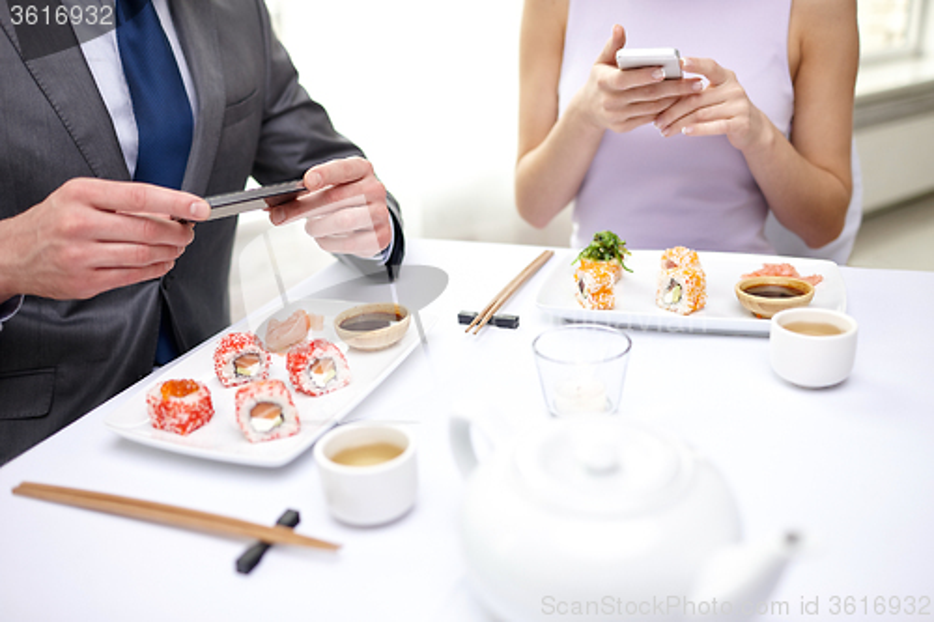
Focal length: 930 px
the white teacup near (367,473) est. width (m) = 0.07
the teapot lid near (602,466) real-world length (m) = 0.10
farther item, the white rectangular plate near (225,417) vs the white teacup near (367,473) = white rectangular plate
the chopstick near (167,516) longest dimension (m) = 0.22
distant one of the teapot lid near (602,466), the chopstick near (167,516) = chopstick
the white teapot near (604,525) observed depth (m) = 0.48
